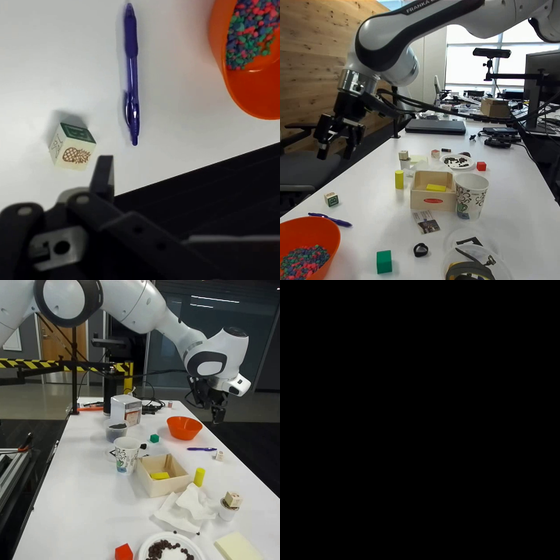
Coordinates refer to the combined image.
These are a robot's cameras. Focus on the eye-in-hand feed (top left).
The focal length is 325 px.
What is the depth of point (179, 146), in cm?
37.9
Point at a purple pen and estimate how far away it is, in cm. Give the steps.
Pixel: (131, 67)
Opposite edges: (131, 4), (132, 143)
Size in the image = sqrt((132 - 131)**2 + (143 - 4)**2) = 139 px
Real size ~ 13.8 cm
Distance = focal length * real size / size in the image = 325 * 13.8 / 139 = 32.3 cm
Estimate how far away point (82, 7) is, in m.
0.270
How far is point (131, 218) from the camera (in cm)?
9.7
